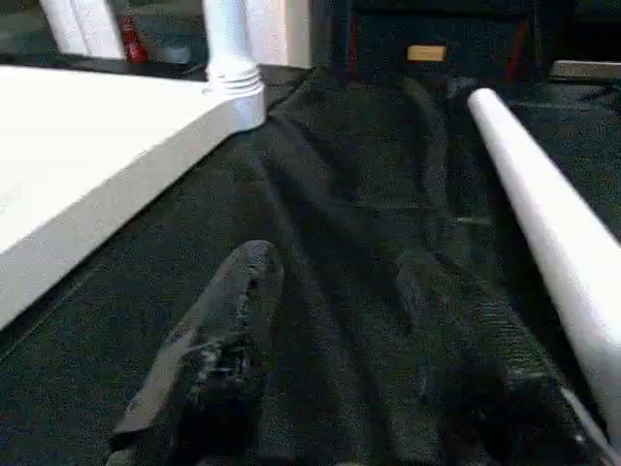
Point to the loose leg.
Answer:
(543, 213)

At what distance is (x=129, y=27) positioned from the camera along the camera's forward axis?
647mm

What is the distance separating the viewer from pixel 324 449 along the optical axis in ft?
0.482

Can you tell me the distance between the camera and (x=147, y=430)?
2.21 inches
